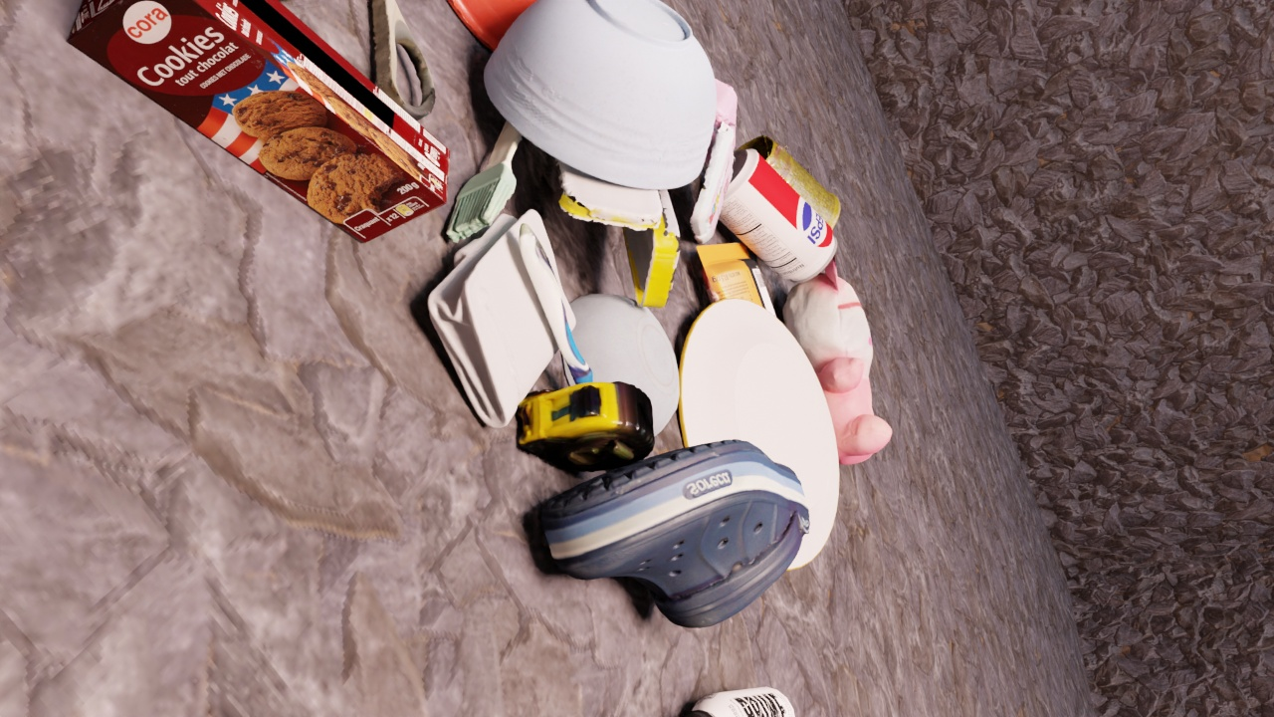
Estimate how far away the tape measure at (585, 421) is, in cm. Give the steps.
Opposite edges: (516, 433), (653, 424)
True size parallel to the image plane: about 7.6 cm
Size in the image = sqrt((653 - 516)^2 + (433 - 424)^2) = 137 px
Focal length: about 910 px
Depth = focal length * true size / size in the image = 910 * 7.6 / 137 = 50.5 cm
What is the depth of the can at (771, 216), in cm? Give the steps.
Opposite edges: (736, 161), (834, 257)
True size parallel to the image plane: about 13.4 cm
Size in the image = sqrt((834 - 736)^2 + (257 - 161)^2) = 137 px
Depth = focal length * true size / size in the image = 910 * 13.4 / 137 = 89.0 cm
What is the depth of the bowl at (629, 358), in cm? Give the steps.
Opposite edges: (597, 293), (659, 434)
True size parallel to the image plane: about 10.0 cm
Size in the image = sqrt((659 - 597)^2 + (434 - 293)^2) = 154 px
Depth = focal length * true size / size in the image = 910 * 10.0 / 154 = 59.1 cm
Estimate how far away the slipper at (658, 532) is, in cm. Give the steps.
Opposite edges: (538, 519), (810, 519)
True size parallel to the image plane: about 16.2 cm
Size in the image = 810 - 538 = 272 px
Depth = focal length * true size / size in the image = 910 * 16.2 / 272 = 54.2 cm
